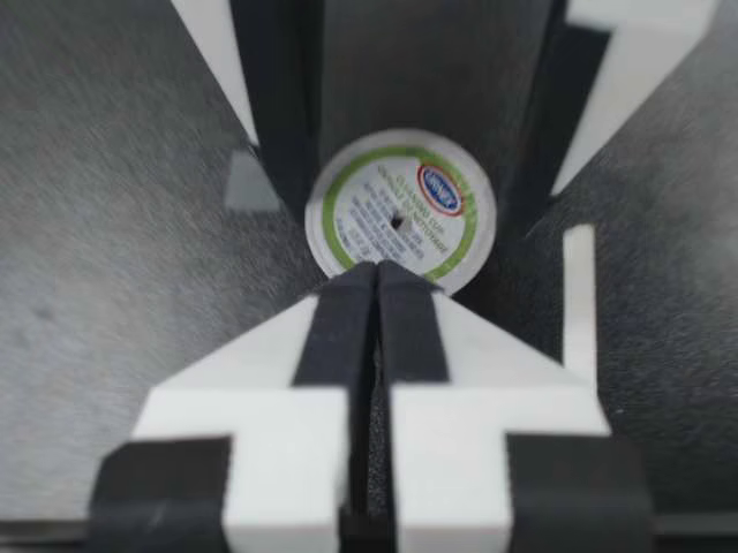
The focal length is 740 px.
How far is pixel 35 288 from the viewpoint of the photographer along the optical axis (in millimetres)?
238

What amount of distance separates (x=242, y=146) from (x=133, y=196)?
0.041 meters

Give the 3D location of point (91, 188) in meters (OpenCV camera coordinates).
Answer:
(-0.093, -0.034, 0.250)

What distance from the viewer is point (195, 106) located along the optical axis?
10.18 inches

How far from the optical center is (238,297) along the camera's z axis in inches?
9.22

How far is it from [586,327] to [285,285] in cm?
9.5

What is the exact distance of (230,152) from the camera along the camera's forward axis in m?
0.252

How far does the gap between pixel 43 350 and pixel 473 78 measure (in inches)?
6.67

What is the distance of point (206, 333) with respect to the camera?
23.1 cm

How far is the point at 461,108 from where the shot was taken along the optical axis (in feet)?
0.831

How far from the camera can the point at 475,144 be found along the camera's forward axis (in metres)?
0.249

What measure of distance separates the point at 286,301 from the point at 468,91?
9.7 centimetres

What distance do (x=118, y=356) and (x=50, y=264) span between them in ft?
0.135

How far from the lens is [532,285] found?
0.231 metres

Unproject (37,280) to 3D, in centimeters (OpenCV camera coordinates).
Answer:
(-10.7, -0.2, 23.9)

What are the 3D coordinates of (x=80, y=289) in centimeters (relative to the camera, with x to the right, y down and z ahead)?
(-9.2, 0.1, 23.7)

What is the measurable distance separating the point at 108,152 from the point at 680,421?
204mm

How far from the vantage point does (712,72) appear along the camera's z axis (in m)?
0.255
